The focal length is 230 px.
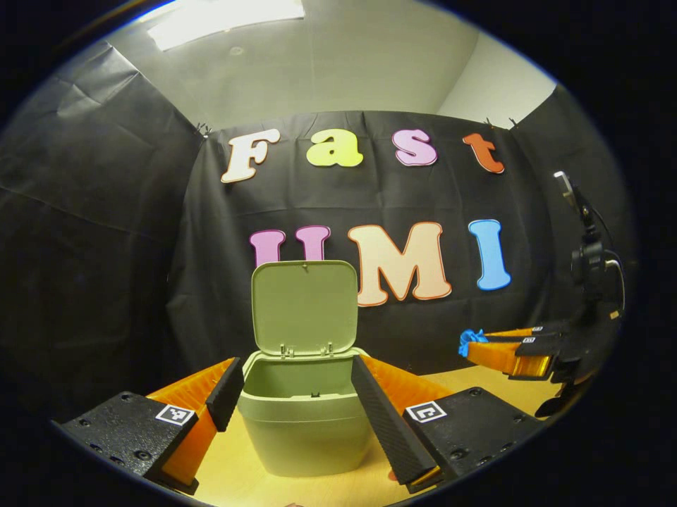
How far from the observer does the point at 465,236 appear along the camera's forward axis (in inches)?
28.63

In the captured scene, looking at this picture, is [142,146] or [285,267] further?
[142,146]

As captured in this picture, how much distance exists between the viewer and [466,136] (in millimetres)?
814

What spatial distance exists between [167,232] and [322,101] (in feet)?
5.896

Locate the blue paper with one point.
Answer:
[469,337]

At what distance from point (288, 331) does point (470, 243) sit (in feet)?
2.289

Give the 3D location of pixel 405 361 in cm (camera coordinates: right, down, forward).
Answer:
(25.1, 41.8, 67.8)

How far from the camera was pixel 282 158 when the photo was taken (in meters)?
0.822

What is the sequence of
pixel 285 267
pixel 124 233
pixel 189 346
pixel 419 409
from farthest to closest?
pixel 189 346 > pixel 124 233 > pixel 285 267 > pixel 419 409

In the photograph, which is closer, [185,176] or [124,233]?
[124,233]

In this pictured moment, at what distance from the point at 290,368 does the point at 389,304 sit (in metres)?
0.427

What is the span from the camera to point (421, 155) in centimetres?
80.7

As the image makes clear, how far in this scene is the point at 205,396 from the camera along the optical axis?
0.253 ft

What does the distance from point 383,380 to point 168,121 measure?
1134 mm

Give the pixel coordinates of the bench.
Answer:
[235, 479]

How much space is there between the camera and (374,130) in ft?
2.761

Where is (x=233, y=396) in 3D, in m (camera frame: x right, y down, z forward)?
(-0.059, 0.101, 0.101)

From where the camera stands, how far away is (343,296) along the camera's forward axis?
39.1 centimetres

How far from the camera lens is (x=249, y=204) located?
784mm
